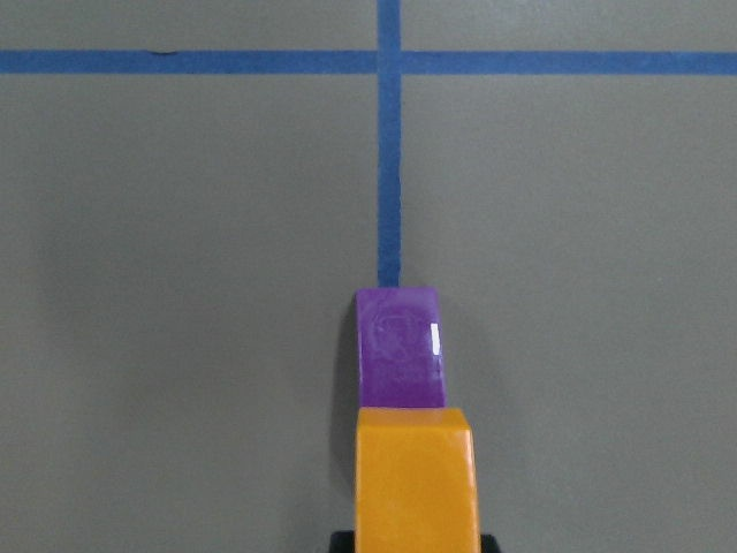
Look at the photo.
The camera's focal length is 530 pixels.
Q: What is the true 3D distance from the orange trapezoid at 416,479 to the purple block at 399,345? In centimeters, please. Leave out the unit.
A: 6.0
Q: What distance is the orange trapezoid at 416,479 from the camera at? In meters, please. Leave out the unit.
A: 0.142
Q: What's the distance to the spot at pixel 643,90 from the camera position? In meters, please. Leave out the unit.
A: 0.228
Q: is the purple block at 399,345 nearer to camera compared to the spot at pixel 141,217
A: Yes.
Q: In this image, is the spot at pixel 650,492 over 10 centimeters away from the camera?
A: Yes.
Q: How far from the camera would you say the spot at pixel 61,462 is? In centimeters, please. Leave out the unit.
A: 22.3
